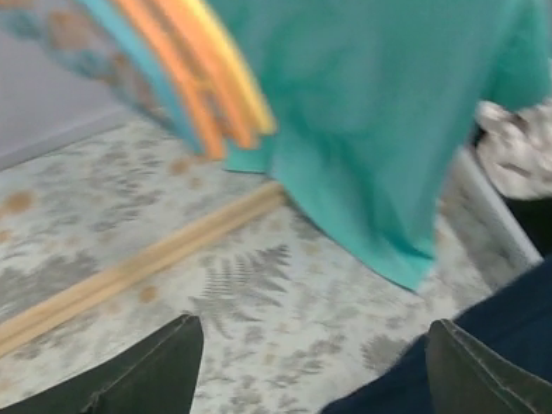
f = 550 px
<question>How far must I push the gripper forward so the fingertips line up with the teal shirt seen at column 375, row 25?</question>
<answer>36.3 cm</answer>
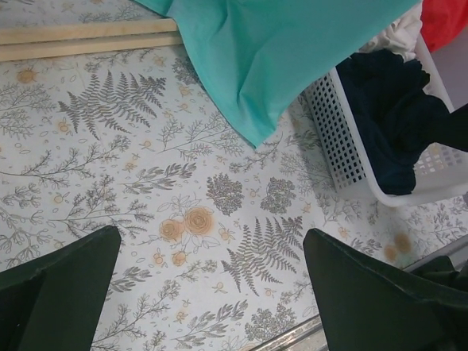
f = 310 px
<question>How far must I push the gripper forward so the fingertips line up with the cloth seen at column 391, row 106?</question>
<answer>30.1 cm</answer>
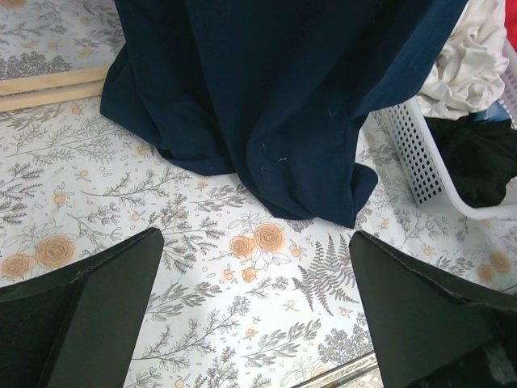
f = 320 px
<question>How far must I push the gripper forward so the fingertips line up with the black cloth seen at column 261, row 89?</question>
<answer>21.6 cm</answer>
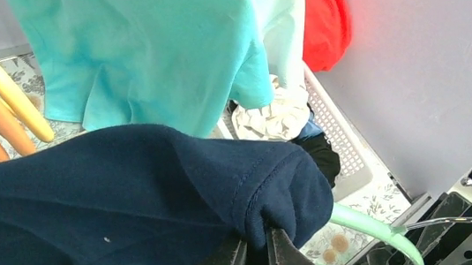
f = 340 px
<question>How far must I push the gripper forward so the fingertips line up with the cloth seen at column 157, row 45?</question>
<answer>30.4 cm</answer>
